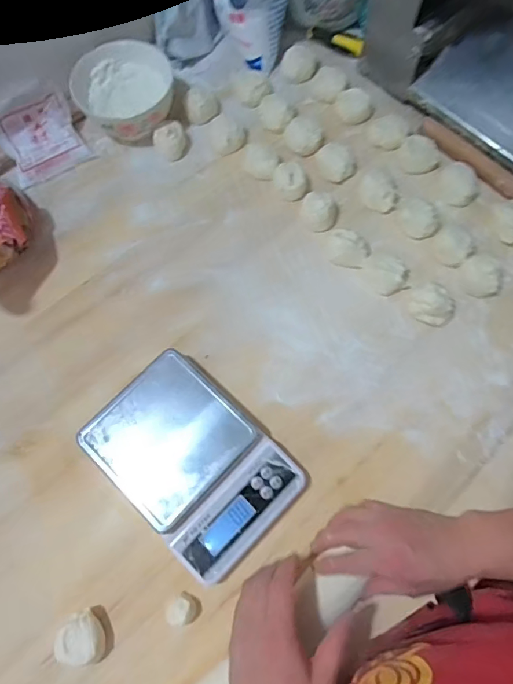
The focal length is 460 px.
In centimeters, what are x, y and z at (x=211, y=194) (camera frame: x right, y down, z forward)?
(-6.3, -20.7, 64.6)

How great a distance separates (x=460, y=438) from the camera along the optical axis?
530 mm

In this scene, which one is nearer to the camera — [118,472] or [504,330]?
[118,472]

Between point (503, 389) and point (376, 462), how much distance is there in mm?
176

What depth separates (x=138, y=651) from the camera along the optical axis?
1.541 feet

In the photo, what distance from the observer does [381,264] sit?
0.58 meters

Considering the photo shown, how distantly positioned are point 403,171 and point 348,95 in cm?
14.4

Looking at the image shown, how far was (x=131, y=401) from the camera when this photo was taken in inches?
20.25

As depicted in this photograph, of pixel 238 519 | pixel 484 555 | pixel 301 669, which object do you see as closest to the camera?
pixel 301 669

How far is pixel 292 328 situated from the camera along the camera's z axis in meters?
0.58

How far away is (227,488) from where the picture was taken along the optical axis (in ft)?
1.60

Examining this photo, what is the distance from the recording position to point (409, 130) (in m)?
0.66

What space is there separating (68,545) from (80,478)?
71 millimetres

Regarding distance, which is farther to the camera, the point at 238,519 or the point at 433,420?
the point at 433,420

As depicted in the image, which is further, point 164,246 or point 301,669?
point 164,246

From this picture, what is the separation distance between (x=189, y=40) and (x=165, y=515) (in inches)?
26.58

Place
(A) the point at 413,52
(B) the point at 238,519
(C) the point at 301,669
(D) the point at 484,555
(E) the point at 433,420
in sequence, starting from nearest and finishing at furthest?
(C) the point at 301,669
(D) the point at 484,555
(B) the point at 238,519
(E) the point at 433,420
(A) the point at 413,52

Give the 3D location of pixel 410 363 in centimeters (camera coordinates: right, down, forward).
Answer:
(18.9, 2.7, 56.1)

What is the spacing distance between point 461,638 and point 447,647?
0.073ft

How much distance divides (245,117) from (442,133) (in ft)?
0.91

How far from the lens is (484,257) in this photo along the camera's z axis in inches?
22.64

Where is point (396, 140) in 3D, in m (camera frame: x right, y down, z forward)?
(0.201, -0.287, 0.656)

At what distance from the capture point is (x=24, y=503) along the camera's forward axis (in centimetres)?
51.9
